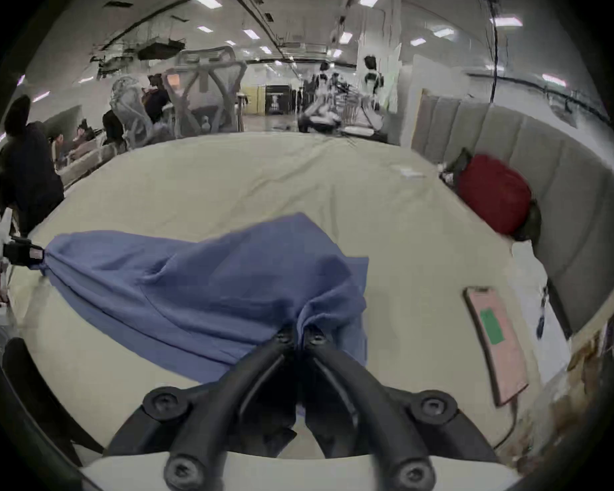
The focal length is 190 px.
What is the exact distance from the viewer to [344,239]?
0.238 metres

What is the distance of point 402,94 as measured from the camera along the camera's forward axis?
2113 mm

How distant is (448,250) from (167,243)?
1.284 ft

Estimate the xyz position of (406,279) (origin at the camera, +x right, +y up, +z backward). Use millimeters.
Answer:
(114, -39, -194)

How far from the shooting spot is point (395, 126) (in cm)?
252.1

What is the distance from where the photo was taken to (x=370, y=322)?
0.157 metres

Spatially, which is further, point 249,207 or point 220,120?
point 220,120

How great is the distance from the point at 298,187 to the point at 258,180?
0.282ft

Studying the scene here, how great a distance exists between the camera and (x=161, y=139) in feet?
3.809

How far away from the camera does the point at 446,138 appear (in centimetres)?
56.4

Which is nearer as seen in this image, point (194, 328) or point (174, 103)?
point (194, 328)

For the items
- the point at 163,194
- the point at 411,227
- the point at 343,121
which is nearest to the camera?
the point at 411,227

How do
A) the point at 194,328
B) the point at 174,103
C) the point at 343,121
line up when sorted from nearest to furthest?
the point at 194,328 → the point at 174,103 → the point at 343,121

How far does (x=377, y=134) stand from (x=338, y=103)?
124.5 cm

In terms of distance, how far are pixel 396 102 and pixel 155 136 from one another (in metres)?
3.445

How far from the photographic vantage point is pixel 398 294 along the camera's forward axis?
0.180 metres

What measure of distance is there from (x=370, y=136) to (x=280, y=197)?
106.20 inches

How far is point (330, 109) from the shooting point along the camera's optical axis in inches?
117.57

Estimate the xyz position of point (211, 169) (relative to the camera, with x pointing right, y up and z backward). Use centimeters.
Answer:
(-23.8, 19.0, -40.6)

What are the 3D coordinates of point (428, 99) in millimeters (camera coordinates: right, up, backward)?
(600, 711, -615)

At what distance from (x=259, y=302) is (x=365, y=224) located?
191 millimetres

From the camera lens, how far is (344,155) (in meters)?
0.517

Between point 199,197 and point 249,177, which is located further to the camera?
point 249,177
